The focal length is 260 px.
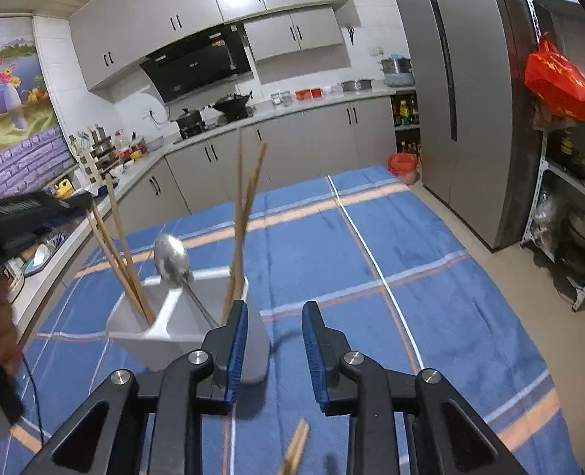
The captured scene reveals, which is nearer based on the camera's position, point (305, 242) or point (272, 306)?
point (272, 306)

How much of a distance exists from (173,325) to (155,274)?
26.0cm

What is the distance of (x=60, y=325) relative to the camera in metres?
0.35

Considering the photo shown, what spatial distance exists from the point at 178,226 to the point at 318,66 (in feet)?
7.63

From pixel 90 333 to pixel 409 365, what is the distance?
46.8cm

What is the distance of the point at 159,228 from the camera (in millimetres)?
574

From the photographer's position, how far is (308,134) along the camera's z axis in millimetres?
1989

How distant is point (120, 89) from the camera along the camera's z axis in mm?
1904

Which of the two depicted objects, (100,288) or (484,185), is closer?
(100,288)

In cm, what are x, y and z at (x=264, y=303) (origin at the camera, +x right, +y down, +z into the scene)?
(-3.5, 8.3, 31.6)

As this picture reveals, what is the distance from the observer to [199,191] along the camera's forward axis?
2.15 metres

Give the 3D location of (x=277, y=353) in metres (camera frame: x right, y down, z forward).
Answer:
(-0.014, 0.123, 0.254)

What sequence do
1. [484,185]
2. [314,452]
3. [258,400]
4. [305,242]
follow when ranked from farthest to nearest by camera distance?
[484,185] > [305,242] > [258,400] > [314,452]

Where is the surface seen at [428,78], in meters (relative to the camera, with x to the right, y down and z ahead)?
(0.897, -1.018, 1.267)

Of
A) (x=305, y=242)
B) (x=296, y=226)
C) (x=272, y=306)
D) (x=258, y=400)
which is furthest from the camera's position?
(x=296, y=226)

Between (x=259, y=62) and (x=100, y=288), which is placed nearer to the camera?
(x=100, y=288)

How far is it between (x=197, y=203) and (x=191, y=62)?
1.32 m

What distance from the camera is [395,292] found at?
0.926 ft

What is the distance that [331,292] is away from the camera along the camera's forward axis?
1.012 feet

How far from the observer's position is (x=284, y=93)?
222.0cm

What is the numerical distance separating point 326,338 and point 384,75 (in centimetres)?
256.0

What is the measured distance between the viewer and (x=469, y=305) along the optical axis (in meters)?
0.23

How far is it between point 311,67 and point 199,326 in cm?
257.8
